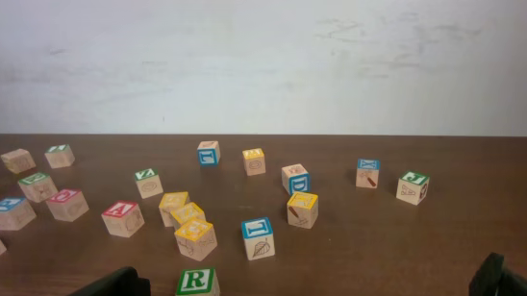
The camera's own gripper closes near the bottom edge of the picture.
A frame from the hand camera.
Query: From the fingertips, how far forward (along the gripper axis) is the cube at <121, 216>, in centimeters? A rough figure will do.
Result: Roughly 24 cm.
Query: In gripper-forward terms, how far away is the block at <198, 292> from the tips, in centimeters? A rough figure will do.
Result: 13 cm ahead.
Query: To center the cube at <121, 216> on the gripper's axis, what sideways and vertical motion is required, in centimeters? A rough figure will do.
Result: The gripper should go 21 cm left and 13 cm down.
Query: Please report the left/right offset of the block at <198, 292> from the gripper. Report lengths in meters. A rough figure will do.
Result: Around 0.08 m left.
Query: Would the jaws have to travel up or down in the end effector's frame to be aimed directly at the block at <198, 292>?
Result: Move the gripper down.
